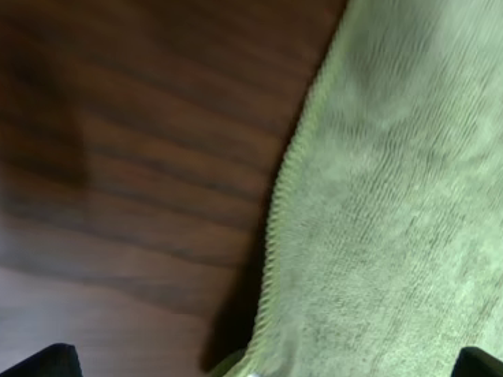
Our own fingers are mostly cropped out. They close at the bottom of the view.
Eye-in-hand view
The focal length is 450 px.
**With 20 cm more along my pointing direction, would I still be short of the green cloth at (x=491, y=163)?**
No

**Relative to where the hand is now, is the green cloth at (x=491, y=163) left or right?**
Right

